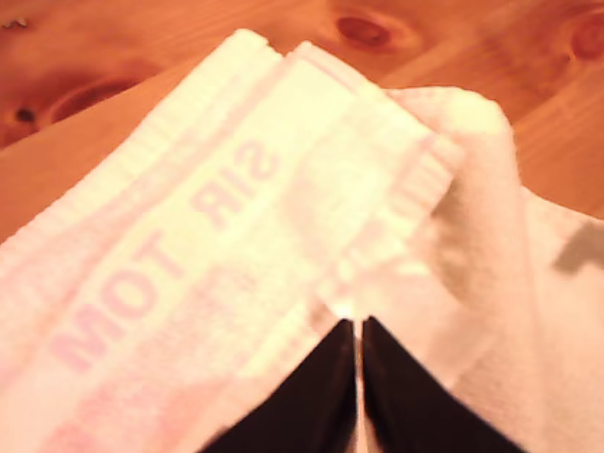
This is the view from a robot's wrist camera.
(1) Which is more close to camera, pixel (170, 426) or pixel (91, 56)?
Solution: Closer: pixel (170, 426)
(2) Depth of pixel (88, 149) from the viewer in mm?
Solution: Somewhere near 230 millimeters.
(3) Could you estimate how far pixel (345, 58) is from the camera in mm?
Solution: I'd say 263 millimeters.
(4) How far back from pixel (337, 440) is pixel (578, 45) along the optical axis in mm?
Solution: Just about 185 millimeters.
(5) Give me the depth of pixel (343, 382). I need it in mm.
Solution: Around 105 millimeters.
